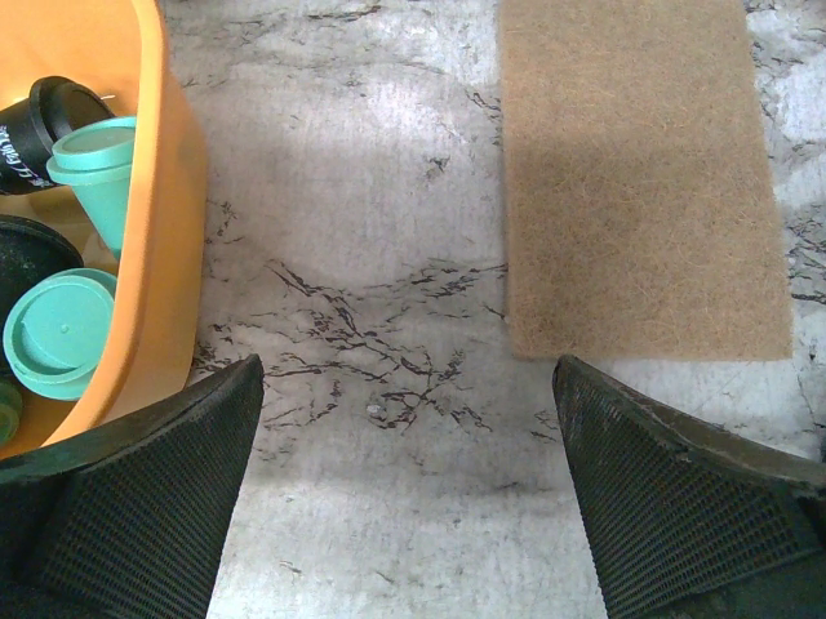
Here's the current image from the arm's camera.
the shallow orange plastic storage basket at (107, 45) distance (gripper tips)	15 centimeters
